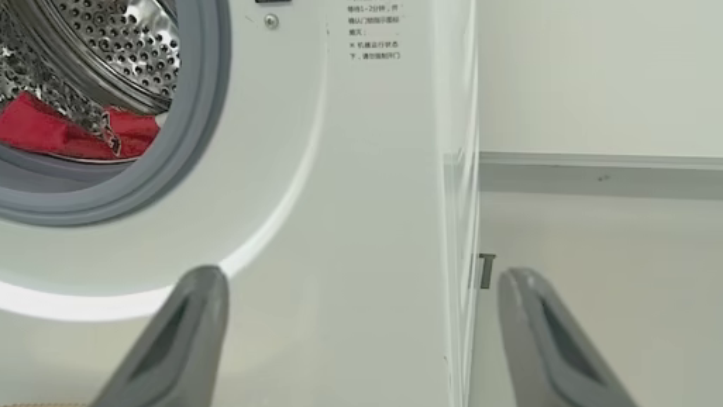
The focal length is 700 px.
Query: distance camera pixel (x=553, y=193)
Result: 104.8 cm
Query: Determine whether pixel (x=636, y=202) is positioned at a distance of less than 40 cm from the camera. Answer yes or no.
Result: no
Query: What is the direct line distance between pixel (x=305, y=242) and pixel (x=553, y=193)?
Result: 68.6 cm
Query: Which sits closer to the camera, pixel (x=572, y=73) or pixel (x=405, y=286), in this frame?
Result: pixel (x=405, y=286)
